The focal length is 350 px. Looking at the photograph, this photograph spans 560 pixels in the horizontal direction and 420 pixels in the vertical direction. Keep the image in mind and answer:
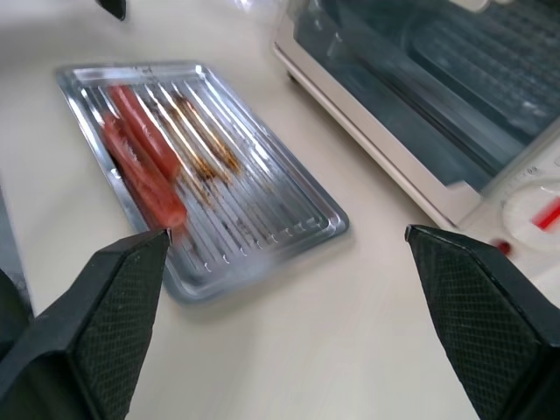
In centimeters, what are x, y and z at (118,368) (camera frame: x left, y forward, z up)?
(3.1, 6.7, -3.1)

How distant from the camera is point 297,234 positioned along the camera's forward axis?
9.93 inches

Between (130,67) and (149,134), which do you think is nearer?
(149,134)

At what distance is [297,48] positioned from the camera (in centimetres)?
34.6

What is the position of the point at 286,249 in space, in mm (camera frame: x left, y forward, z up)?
(-8, 241, -28)

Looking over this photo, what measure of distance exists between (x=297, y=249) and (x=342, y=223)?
1.84 inches

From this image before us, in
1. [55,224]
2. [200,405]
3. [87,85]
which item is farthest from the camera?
[87,85]

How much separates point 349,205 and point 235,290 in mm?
131

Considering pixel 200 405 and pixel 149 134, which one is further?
pixel 149 134

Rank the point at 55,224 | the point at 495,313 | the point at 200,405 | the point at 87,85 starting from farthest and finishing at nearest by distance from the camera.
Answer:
the point at 87,85 → the point at 55,224 → the point at 200,405 → the point at 495,313

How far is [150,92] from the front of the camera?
0.324m

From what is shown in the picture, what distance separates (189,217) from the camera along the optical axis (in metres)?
0.240

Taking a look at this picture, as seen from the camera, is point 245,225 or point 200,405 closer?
point 200,405

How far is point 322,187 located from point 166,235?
0.681ft

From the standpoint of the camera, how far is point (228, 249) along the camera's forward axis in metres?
0.229

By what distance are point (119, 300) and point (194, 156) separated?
0.750 feet

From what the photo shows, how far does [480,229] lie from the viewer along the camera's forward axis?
9.63 inches

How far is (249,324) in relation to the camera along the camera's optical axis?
0.199 m

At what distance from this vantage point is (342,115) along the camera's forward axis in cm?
31.7

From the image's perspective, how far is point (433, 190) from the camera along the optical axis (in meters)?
0.269

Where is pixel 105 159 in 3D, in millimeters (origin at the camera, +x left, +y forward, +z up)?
(120, 243, 35)

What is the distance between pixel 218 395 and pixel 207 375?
0.011 metres

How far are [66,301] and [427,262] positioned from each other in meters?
0.085
